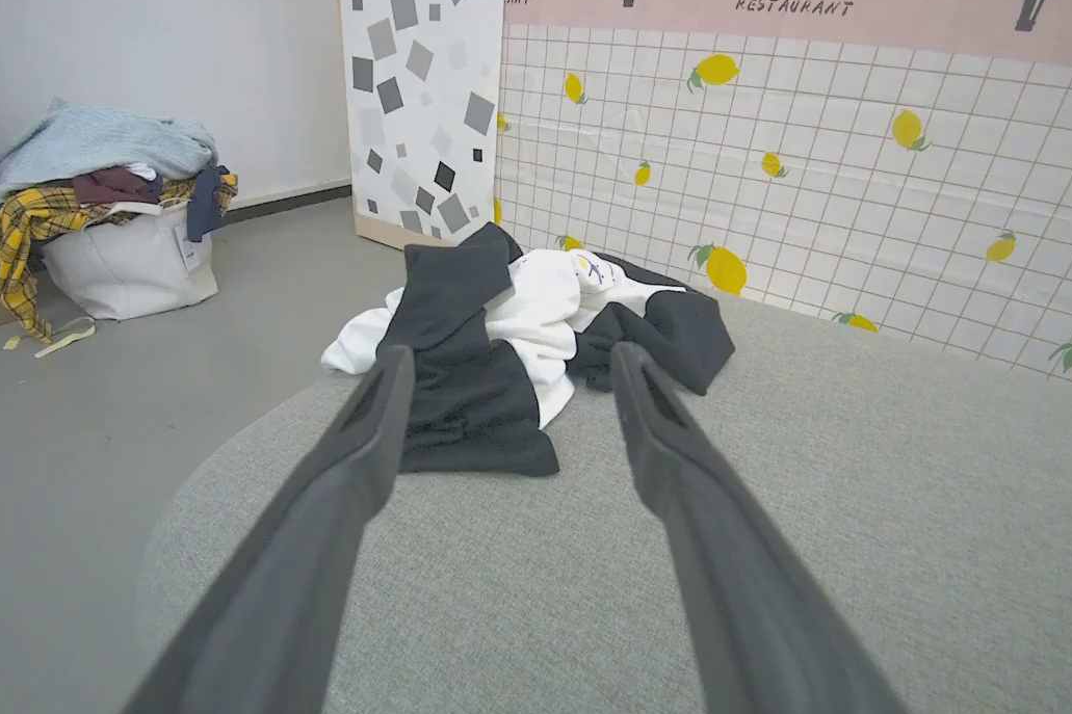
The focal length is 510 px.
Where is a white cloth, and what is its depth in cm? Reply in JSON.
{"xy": [567, 283], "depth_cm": 35.7}
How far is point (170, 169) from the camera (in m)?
1.10
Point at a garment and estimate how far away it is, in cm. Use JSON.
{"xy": [86, 139], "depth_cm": 100.2}
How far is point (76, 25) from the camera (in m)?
1.21
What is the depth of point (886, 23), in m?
0.74
